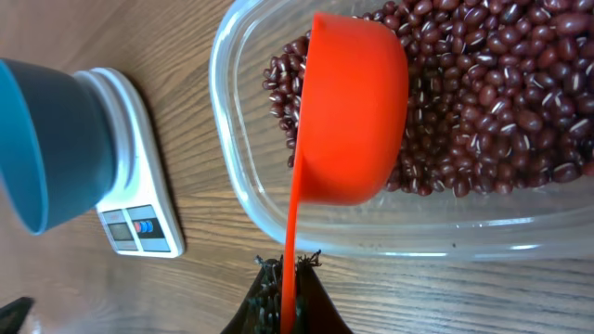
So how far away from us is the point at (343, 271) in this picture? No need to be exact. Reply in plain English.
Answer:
Its depth is about 21 centimeters.
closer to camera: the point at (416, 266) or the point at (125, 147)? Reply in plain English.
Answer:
The point at (416, 266), it seems.
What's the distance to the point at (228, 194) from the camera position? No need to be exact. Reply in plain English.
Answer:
It's about 27 centimeters away.
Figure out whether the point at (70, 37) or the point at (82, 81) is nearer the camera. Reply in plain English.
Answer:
The point at (82, 81), it seems.
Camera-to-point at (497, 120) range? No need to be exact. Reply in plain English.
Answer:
I'd say 12 centimeters.
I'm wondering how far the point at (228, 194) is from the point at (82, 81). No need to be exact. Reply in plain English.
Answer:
My estimate is 19 centimeters.
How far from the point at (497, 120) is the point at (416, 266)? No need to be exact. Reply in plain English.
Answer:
About 10 centimeters, straight-line.
